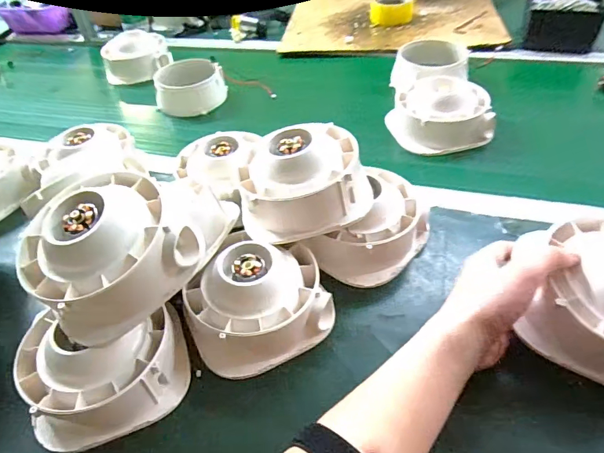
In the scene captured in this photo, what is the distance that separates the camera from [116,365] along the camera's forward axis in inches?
13.79

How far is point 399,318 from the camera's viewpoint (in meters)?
0.43

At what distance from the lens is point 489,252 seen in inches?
15.97

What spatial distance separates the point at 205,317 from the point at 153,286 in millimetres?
69

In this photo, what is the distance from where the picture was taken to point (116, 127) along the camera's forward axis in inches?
25.21

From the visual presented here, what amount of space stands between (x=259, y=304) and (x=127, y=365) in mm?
121

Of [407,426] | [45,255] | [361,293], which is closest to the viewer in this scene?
[407,426]

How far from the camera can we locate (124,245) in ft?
1.08

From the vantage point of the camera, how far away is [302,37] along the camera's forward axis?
0.95 m

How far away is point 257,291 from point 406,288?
0.16 meters

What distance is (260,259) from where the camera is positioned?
40.4cm

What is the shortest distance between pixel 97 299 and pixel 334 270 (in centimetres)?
23.5

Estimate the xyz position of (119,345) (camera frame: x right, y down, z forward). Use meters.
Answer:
(-0.153, 0.100, 0.355)

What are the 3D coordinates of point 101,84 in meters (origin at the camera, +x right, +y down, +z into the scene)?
(-0.406, -0.287, 0.855)

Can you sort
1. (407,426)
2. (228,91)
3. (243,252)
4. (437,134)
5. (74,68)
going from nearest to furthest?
(407,426) → (243,252) → (437,134) → (228,91) → (74,68)

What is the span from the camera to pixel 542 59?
2.593 feet

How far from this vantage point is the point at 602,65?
785mm

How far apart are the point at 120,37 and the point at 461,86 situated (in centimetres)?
69.5

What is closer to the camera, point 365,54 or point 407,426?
point 407,426

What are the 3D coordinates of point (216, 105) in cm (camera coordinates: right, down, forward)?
(-15.2, -21.5, 76.2)

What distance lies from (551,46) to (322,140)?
58.7 cm

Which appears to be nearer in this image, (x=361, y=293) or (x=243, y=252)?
(x=243, y=252)

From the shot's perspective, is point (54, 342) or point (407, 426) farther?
point (54, 342)
